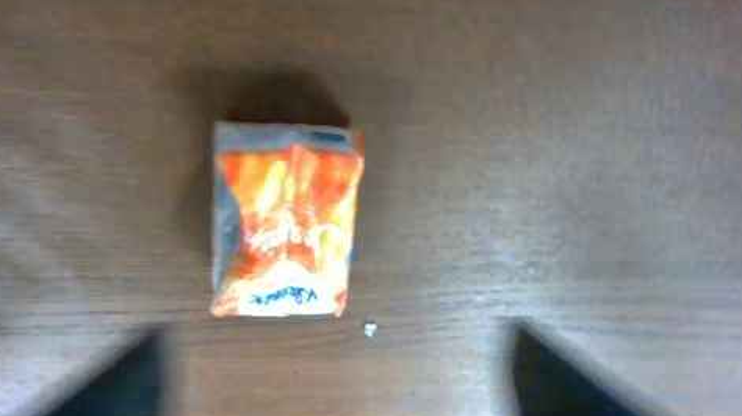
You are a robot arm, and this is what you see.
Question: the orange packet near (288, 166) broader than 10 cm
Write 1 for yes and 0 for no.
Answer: 0

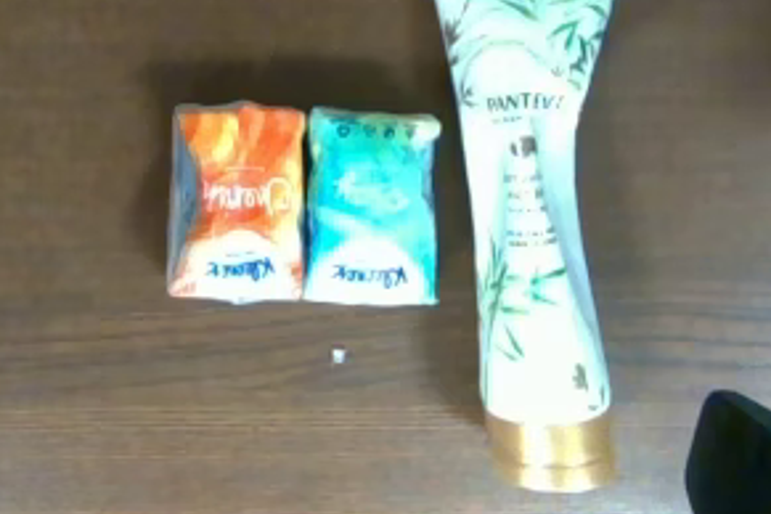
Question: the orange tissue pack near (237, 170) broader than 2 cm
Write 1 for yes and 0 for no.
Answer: 1

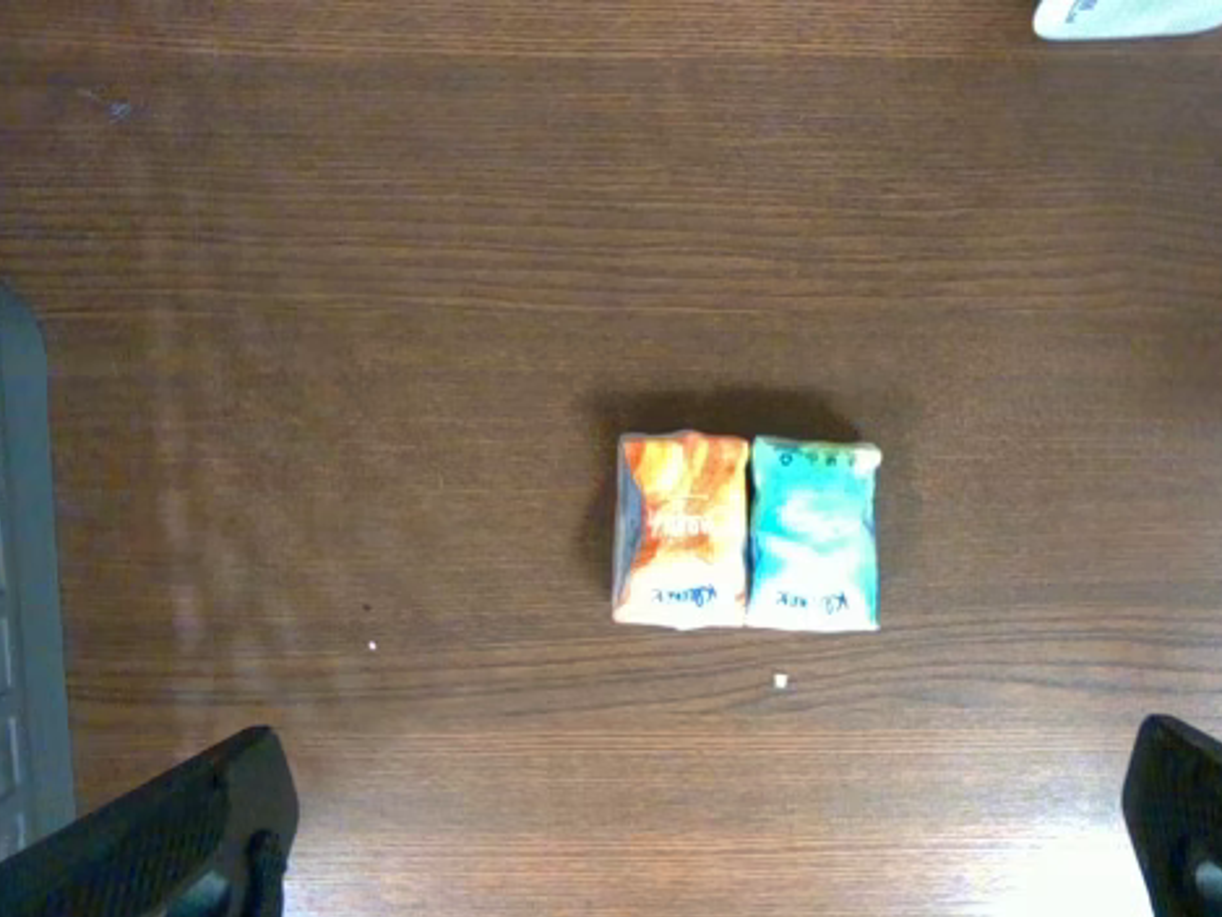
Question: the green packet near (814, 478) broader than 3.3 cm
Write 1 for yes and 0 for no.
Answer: 1

